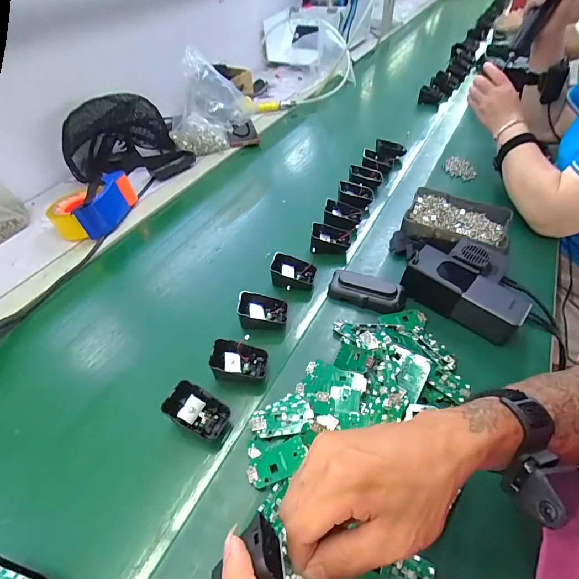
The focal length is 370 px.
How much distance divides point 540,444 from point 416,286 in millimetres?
279

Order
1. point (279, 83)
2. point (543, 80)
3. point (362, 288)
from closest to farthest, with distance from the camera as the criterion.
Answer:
point (362, 288) < point (543, 80) < point (279, 83)

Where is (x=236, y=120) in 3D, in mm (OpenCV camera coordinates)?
(-126, -399, 860)

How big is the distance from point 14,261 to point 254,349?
497 millimetres

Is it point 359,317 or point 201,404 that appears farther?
point 359,317

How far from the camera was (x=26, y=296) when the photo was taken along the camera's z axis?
0.571 meters

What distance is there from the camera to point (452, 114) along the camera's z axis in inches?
41.50

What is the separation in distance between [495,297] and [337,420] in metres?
0.270

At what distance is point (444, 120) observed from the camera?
3.390ft

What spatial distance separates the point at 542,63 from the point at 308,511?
98.2cm

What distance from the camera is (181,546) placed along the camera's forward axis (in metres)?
0.327

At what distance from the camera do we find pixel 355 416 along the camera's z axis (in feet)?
1.259

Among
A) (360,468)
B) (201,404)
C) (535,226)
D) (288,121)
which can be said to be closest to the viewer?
(360,468)

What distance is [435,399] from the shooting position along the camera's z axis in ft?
1.391

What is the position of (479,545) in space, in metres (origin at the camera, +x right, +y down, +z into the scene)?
(0.179, 0.241, 0.344)

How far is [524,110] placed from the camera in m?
0.788

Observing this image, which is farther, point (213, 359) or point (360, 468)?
point (213, 359)

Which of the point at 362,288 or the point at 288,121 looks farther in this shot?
the point at 288,121

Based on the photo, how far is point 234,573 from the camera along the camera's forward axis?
0.186m

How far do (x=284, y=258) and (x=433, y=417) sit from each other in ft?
1.180

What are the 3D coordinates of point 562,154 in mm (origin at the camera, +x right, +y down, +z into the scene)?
(522, -258, 697)

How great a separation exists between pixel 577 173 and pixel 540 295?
0.216 meters

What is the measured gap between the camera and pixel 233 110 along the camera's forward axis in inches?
33.22
